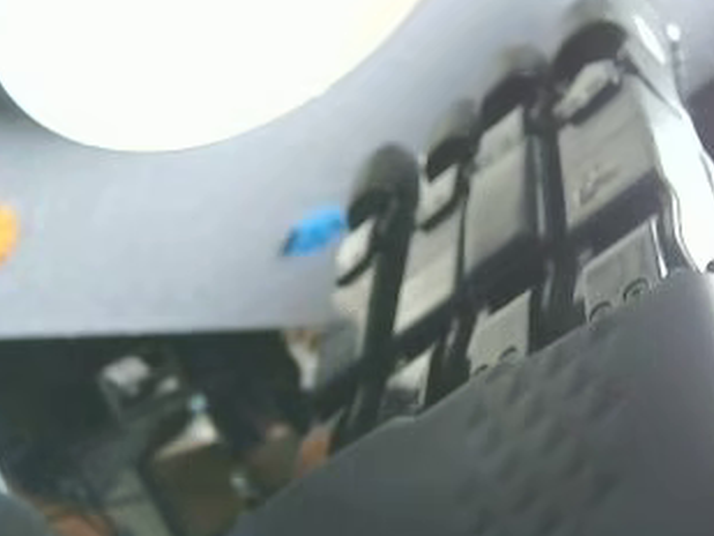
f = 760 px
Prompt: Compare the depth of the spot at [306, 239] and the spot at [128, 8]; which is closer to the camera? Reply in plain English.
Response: That would be the spot at [128, 8].

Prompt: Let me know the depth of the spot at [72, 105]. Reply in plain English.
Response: It's roughly 0.266 meters from the lens.

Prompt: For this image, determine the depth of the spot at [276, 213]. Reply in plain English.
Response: It's about 0.521 meters away.

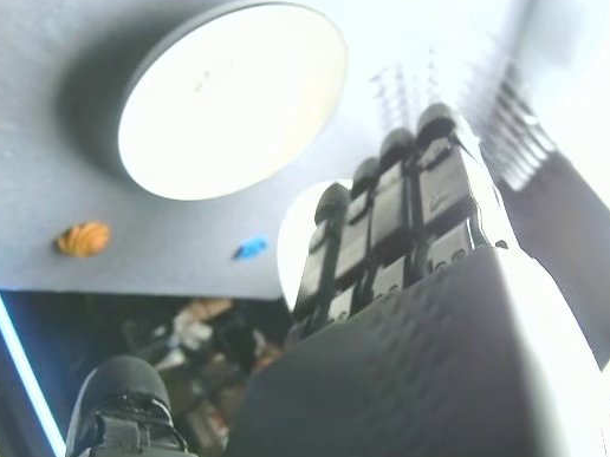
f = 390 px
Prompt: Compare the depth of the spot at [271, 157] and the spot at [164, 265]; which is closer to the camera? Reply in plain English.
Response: That would be the spot at [271, 157].

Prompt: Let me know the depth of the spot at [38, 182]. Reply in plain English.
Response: It's roughly 0.282 meters from the lens.

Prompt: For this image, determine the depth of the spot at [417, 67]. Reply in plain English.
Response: It's about 0.453 meters away.

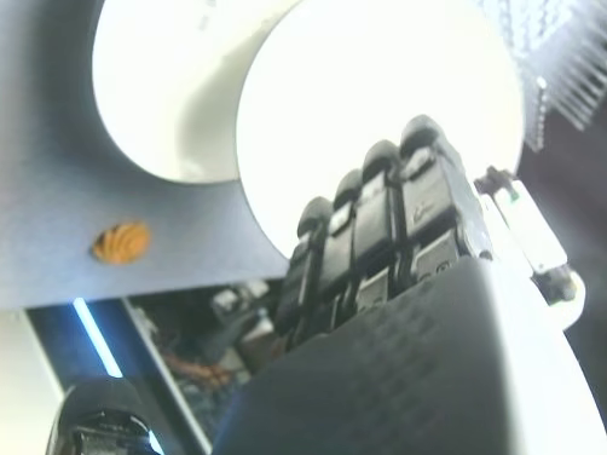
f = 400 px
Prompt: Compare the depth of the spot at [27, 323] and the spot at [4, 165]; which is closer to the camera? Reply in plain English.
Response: That would be the spot at [4, 165].

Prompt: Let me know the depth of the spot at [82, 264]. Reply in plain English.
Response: It's roughly 0.308 meters from the lens.

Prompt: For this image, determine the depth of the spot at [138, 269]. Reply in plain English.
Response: It's about 0.362 meters away.

